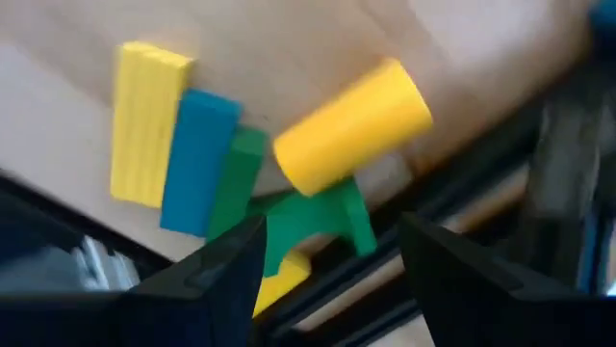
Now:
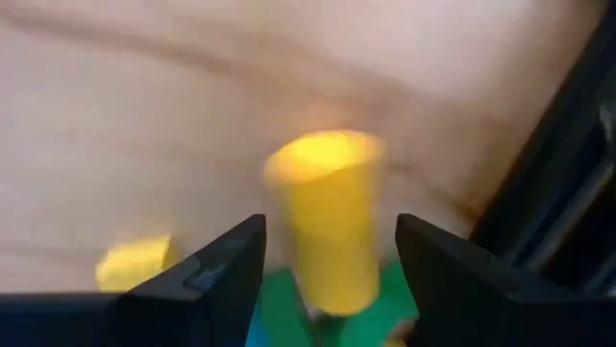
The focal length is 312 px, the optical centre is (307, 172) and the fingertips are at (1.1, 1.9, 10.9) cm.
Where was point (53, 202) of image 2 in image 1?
out of view
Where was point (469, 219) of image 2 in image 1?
[410, 173]
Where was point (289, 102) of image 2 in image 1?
out of view
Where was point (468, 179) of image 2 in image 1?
[428, 141]
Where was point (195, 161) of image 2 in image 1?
out of view
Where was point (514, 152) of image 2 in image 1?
[469, 129]
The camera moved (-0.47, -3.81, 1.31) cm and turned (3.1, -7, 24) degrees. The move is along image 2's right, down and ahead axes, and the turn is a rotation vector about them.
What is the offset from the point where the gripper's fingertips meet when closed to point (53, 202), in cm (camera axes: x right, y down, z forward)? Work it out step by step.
Match in image 1: out of view, so can't triangulate
Depth ≈ 10.9 cm
Right of the camera = (x − centre x) × depth / focal length = (53 − 307) × 10.9 / 312 = -8.9 cm
Down from the camera = (y − centre y) × depth / focal length = (202 − 172) × 10.9 / 312 = 1.0 cm
From the fingertips = (right, down, depth) − fingertips = (-8.9, 1.0, 10.9) − (1.1, 1.9, 10.9) = (-10.0, -0.9, 0.0) cm
Between the fingers? no
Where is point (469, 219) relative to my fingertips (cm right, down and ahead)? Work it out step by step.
Match in image 1: (410, 173)
Lens distortion: small
Without the rotation = (410, 173) rotated by (-3.1, 7, -24) degrees = (447, 138)
Parallax in y = 138 − 219 = -81 px
Pixels from centre = 138 − 172 = -34 px
Depth = (focal length × move down − pixels from centre × move ahead) / parallax = (312 × (-3.81) − (-34) × 1.31) / (-81) = (-1188.72 − (-44.54)) / (-81) = -1144.18 / (-81) = 14.1 cm
Right of the camera = (x − centre x) × depth / focal length = (469 − 307) × 14.1 / 312 = 7.3 cm
Down from the camera = (y − centre y) × depth / focal length = (219 − 172) × 14.1 / 312 = 2.1 cm
From the fingertips = (right, down, depth) − fingertips = (7.3, 2.1, 14.1) − (1.1, 1.9, 10.9) = (6.2, 0.2, 3.2) cm
Between the fingers? no
